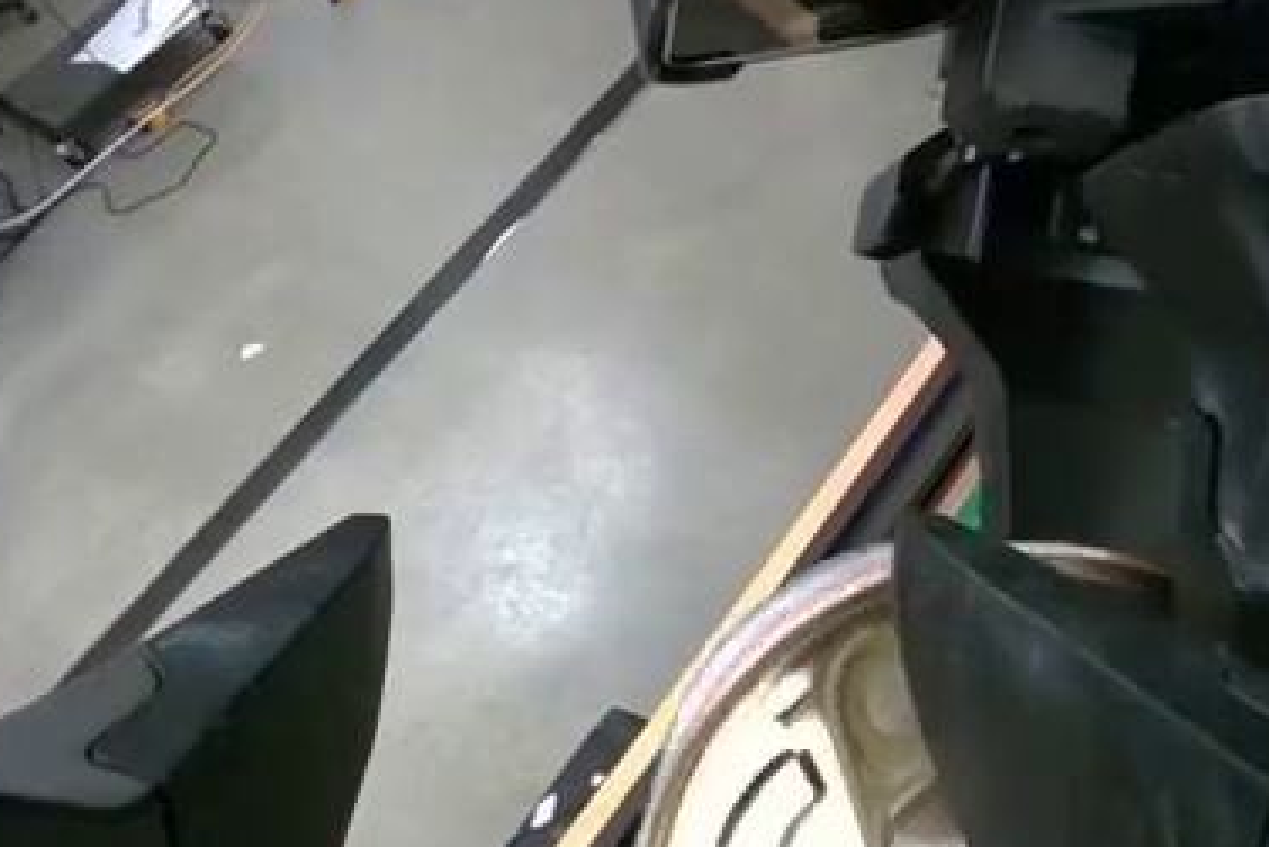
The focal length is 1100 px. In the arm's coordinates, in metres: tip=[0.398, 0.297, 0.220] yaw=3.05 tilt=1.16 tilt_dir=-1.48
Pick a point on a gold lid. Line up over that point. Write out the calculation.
Gold lid: pixel (815, 798)
Spot straight below the gripper: (814, 825)
Gap right in the image ≈ 0.001 m
Gap up in the image ≈ 0.004 m
Image right, in the arm's axes = (cos(yaw), sin(yaw)) = (cos(3.05), sin(3.05)) = (-0.996, 0.091)
Image up, in the arm's axes = (-sin(yaw), cos(yaw)) = (-0.091, -0.996)
Move = gap right × image right + gap up × image up = 0.001 × (-0.996, 0.091) + 0.004 × (-0.091, -0.996) = (-0.001, -0.004) m
Goal = tip + move = (0.398, 0.297) + (-0.001, -0.004) = (0.397, 0.293) m
Distance to move = √((-0.001)² + (-0.004)²) = 0.004 m
Lined up to begin with (within 0.02 m)? 0.004 < 0.02, so yes
